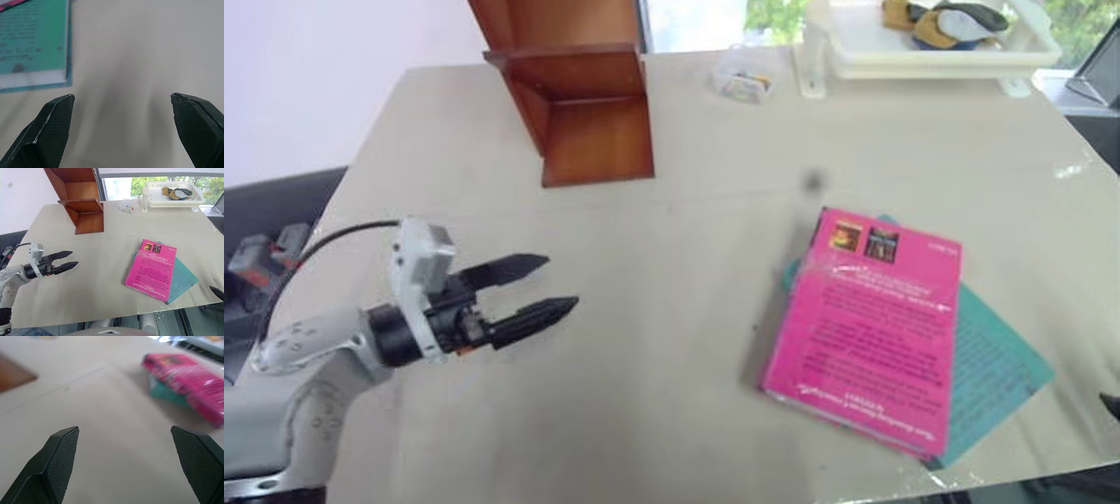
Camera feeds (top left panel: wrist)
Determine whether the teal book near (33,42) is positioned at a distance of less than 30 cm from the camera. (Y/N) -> Y
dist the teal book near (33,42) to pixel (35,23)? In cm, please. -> 3.0
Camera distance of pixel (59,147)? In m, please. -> 0.072
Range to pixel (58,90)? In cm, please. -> 13.8
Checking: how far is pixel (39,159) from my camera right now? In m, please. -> 0.060
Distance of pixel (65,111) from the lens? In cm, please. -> 8.4
